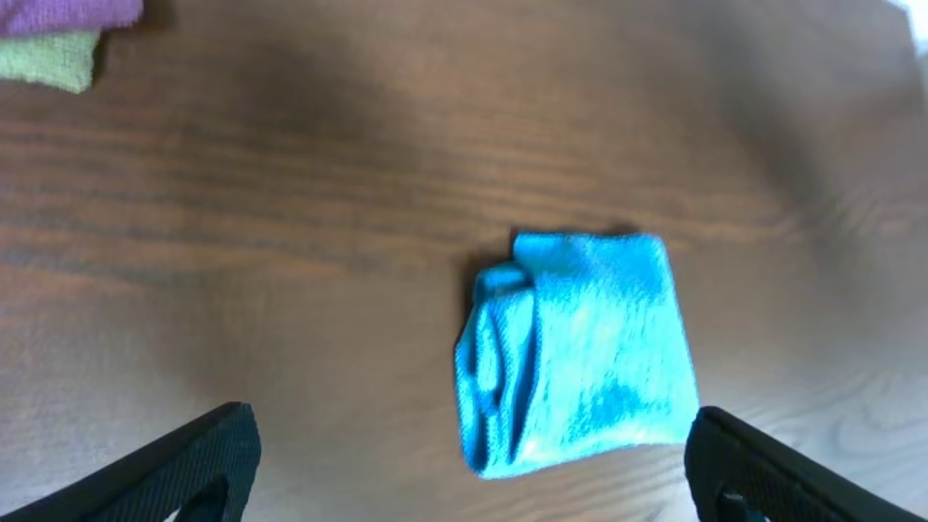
Query: Regarding the picture, is the lime-green cloth at 50,58 down or up from the blue cloth at 574,367?
Result: up
Query: which direction does the blue cloth at 574,367 need to be dragged to reach the lime-green cloth at 50,58, right or left?
Result: left
Query: Is 3.1 inches forward too far, in the sense that the gripper's fingertips would go past the blue cloth at 574,367?
Result: No.
Query: Will the fingertips stop short of the lime-green cloth at 50,58 if the gripper is pushed forward 8.1 inches?
Result: No.
